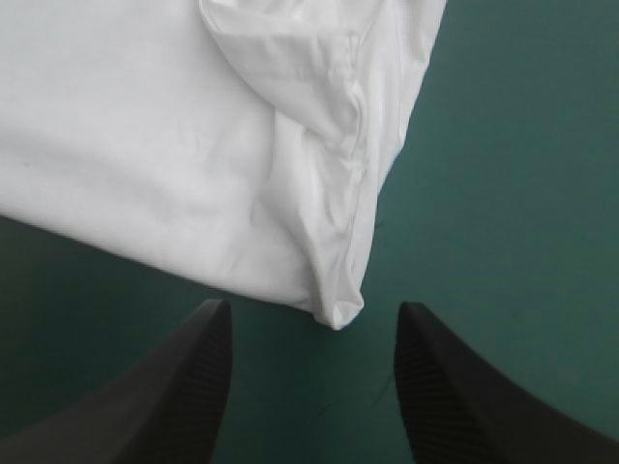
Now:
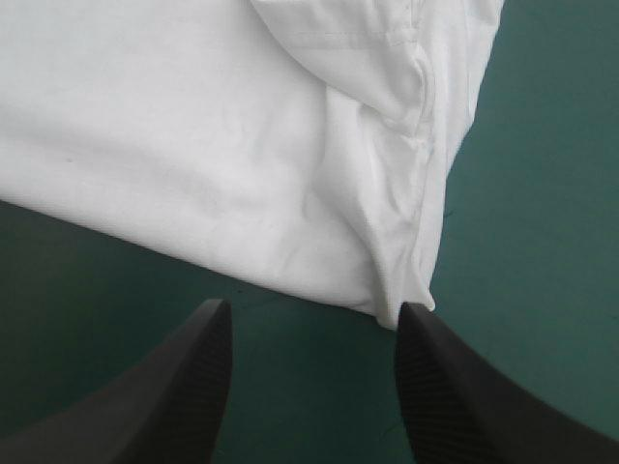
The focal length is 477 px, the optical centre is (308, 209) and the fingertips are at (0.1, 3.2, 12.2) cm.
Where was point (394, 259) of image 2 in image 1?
[329, 264]
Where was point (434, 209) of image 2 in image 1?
[366, 222]
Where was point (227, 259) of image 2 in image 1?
[179, 261]
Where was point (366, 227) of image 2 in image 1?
[305, 237]
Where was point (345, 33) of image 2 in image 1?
[293, 67]
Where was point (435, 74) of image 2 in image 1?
[370, 107]
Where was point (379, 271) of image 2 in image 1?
[316, 274]
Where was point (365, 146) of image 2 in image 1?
[307, 165]
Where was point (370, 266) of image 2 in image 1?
[308, 270]
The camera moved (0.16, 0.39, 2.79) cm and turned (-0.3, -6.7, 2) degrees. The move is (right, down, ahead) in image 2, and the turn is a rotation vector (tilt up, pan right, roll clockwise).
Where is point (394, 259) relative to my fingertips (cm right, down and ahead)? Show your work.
In image 1: (329, 264)
Lens distortion: small
Without the rotation = (329, 264) rotated by (0.3, 6.7, -2) degrees = (387, 260)
Disparity in x = 387 - 394 = -7 px, too small to triangulate
Depth by eye ≈ 20.3 cm
Right of the camera = (x - centre x) · depth / focal length = (394 - 308) · 20.3 / 477 = 3.7 cm
Down from the camera = (y - centre y) · depth / focal length = (259 - 209) · 20.3 / 477 = 2.1 cm
From the fingertips = (right, down, depth) - fingertips = (3.7, 2.1, 20.3) - (0.1, 3.2, 12.2) = (3.6, -1.1, 8.1) cm
Would closing now pinch that exact spot? no
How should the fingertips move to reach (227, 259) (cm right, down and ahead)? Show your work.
In image 1: (179, 261)
Lens distortion: small
Without the rotation = (179, 261) rotated by (0.3, 6.7, -2) degrees = (239, 261)
Disparity in x = 239 - 227 = 12 px
Pixels from centre = 239 - 308 = -69 px
Depth = (focal length · move right - pixels from centre · move ahead) / disparity = (477 · 0.16 - (-69) · 2.79) / 12 = (76.32 - (-192.51)) / 12 = 268.83 / 12 = 22.4 cm
Right of the camera = (x - centre x) · depth / focal length = (227 - 308) · 22.4 / 477 = -3.8 cm
Down from the camera = (y - centre y) · depth / focal length = (259 - 209) · 22.4 / 477 = 2.3 cm
From the fingertips = (right, down, depth) - fingertips = (-3.8, 2.3, 22.4) - (0.1, 3.2, 12.2) = (-3.9, -0.9, 10.2) cm
Would closing now pinch that exact spot? no
